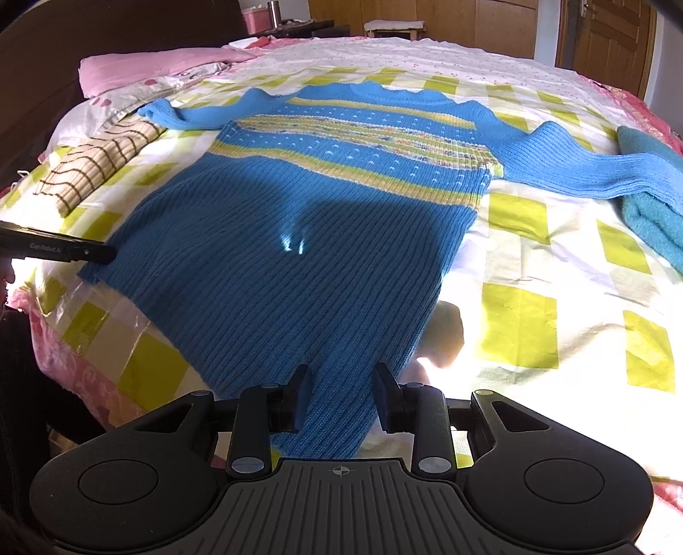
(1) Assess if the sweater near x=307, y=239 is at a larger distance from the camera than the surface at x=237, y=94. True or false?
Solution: false
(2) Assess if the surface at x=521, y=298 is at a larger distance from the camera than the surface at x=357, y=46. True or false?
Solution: false
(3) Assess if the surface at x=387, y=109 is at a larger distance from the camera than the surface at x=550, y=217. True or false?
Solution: true
